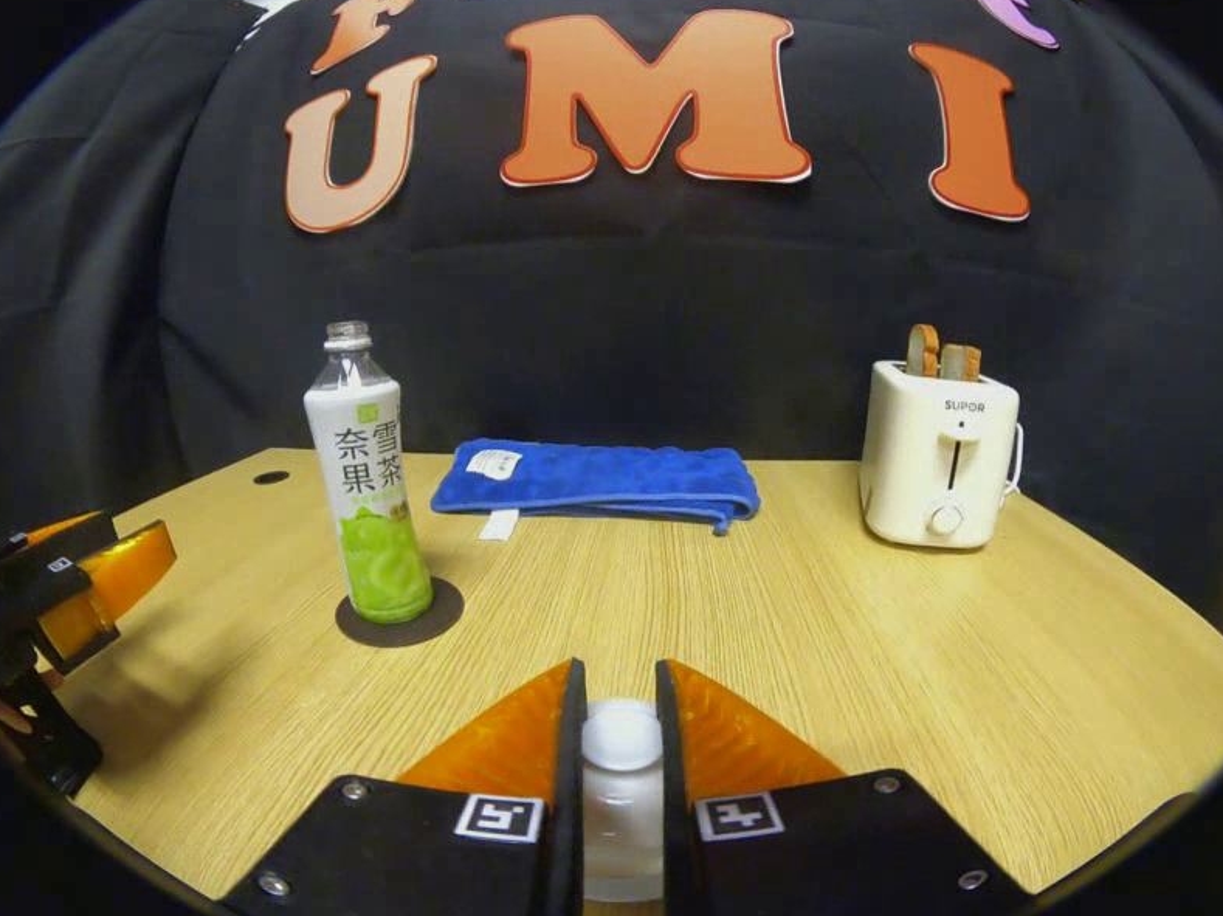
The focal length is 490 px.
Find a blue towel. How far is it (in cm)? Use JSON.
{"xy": [571, 479], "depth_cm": 52.9}
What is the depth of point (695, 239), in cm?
54.3
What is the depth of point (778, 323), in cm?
57.2
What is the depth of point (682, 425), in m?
0.647
